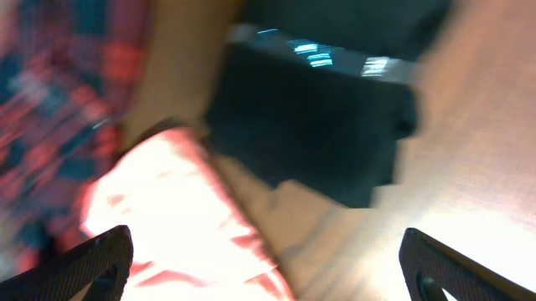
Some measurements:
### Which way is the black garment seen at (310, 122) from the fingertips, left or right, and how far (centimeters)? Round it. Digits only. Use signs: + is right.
+3

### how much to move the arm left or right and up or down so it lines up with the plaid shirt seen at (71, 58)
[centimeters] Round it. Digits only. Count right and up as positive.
[-17, +5]

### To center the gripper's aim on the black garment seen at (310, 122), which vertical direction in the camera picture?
up

